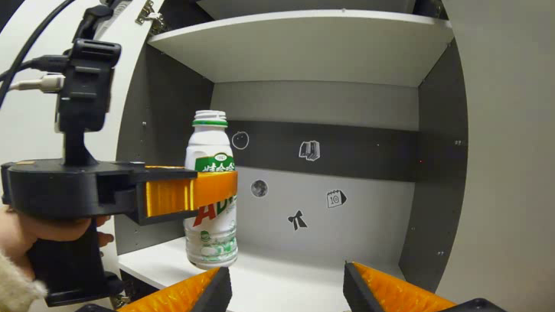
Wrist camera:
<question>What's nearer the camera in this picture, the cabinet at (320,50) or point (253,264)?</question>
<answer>The cabinet at (320,50)</answer>
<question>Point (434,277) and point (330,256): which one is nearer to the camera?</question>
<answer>Point (434,277)</answer>
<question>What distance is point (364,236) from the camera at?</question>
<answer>0.451 metres</answer>
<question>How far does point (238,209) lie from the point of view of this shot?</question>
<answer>0.532 metres</answer>
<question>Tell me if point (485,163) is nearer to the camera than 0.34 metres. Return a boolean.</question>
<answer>True</answer>
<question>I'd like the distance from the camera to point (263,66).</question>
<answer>0.460 metres</answer>
